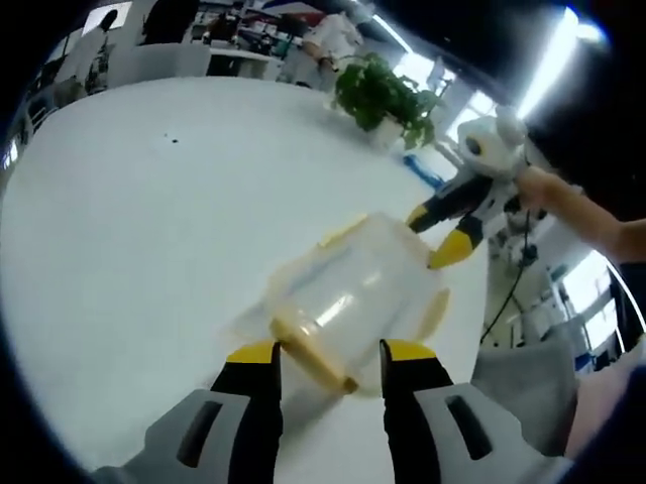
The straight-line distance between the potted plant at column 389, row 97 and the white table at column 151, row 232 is 0.612 meters.
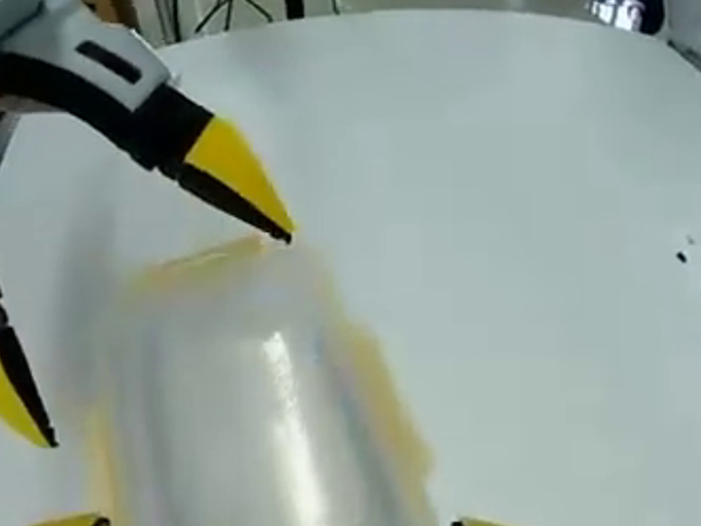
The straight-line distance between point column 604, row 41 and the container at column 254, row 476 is 0.842 meters.
